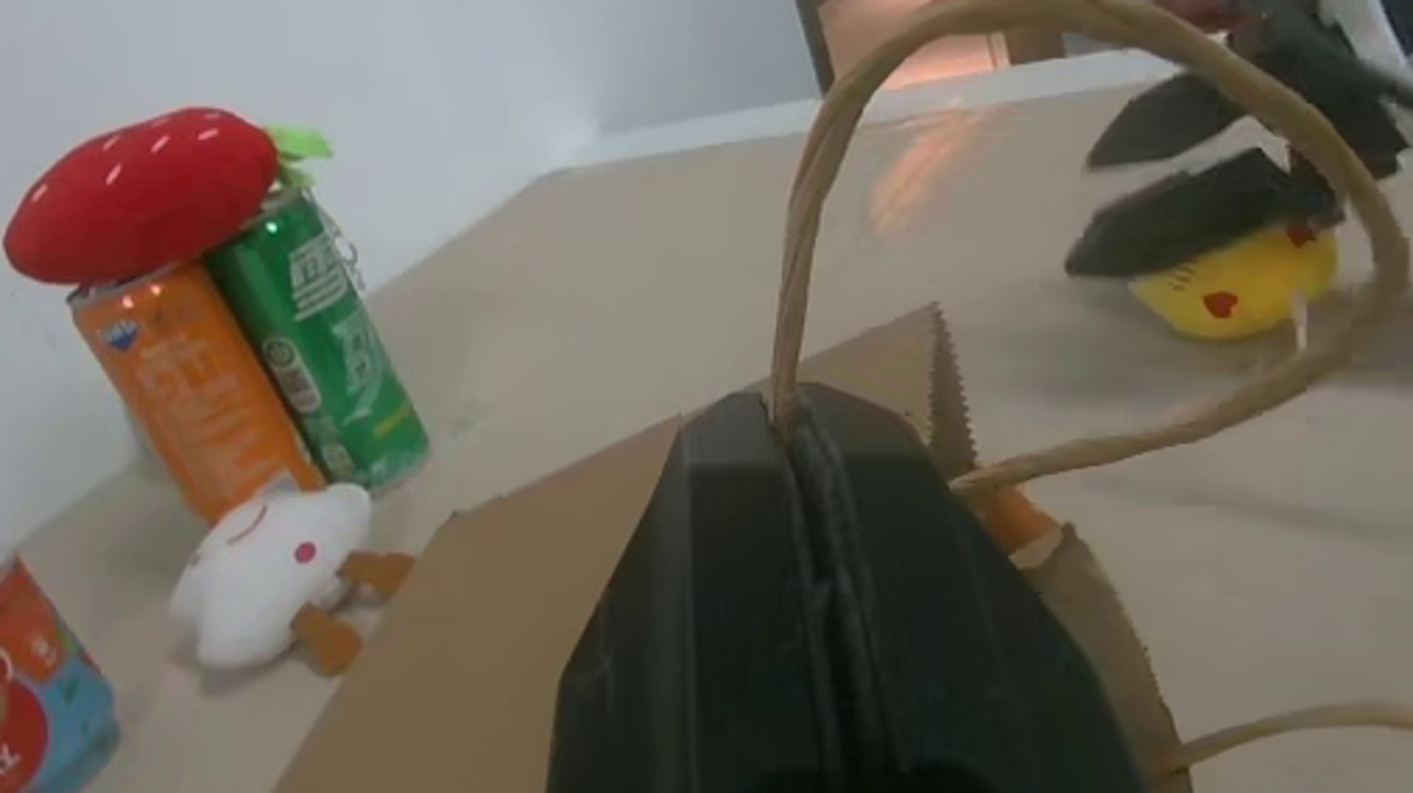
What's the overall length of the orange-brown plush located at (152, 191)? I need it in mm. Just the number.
113
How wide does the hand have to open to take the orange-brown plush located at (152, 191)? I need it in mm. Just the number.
59
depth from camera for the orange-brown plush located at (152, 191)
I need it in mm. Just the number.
449
